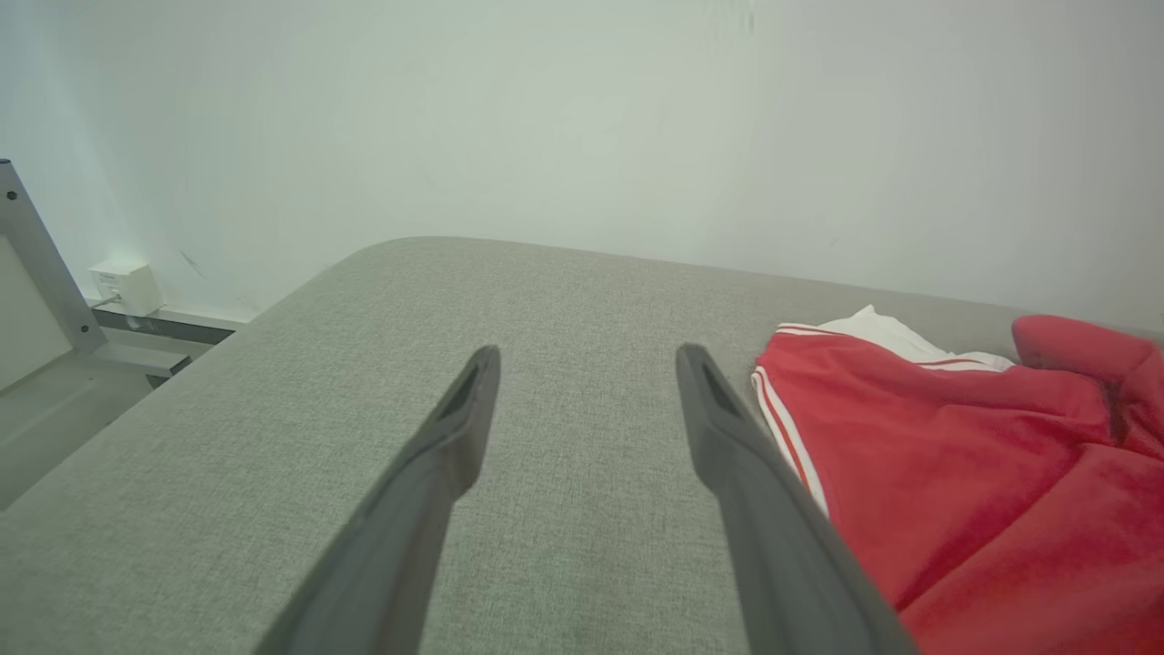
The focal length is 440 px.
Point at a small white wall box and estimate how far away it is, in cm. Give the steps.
Location: (127, 286)
Edges: (115, 260), (143, 317)
Size in pixels = sqrt((143 - 115)^2 + (317 - 260)^2) = 64 px
Actual size: about 10.8 cm
Distance = focal length * actual size / size in pixels = 440 * 10.8 / 64 = 74.2 cm
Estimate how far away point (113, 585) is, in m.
0.173
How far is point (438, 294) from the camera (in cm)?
37.4
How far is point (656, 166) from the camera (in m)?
0.592
